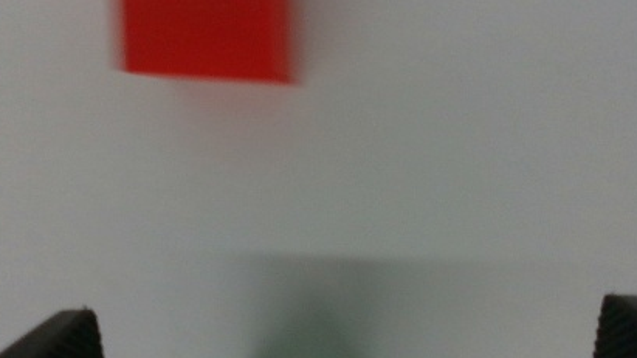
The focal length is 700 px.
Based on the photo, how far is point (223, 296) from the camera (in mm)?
269

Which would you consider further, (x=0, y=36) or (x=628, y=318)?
(x=0, y=36)

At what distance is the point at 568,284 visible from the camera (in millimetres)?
254

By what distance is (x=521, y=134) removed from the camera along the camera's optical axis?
0.256 m

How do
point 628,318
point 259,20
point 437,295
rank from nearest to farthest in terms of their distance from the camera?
point 628,318 → point 259,20 → point 437,295

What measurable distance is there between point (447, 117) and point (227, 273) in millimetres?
102

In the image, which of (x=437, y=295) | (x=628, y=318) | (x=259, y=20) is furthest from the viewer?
(x=437, y=295)

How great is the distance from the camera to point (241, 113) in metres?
0.262

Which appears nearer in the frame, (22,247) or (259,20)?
(259,20)

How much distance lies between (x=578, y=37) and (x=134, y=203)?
0.569 ft

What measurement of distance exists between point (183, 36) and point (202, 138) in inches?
2.82

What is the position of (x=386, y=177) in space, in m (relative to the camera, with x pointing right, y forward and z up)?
(0.025, 0.257, 0.001)

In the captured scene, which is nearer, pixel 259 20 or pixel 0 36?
pixel 259 20

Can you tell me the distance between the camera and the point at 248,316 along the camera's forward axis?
267mm

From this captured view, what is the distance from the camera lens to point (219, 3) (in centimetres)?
19.5

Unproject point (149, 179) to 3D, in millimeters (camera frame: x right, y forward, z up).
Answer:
(-64, 267, 0)

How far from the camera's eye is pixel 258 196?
10.37 inches

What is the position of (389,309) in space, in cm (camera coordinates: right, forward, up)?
(2.6, 25.8, -4.8)

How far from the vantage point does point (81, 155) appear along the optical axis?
0.268 metres

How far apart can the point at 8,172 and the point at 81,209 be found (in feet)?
0.103

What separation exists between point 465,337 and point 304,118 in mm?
100

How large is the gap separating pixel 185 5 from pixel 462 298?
14.2cm

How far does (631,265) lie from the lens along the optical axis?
0.826 feet
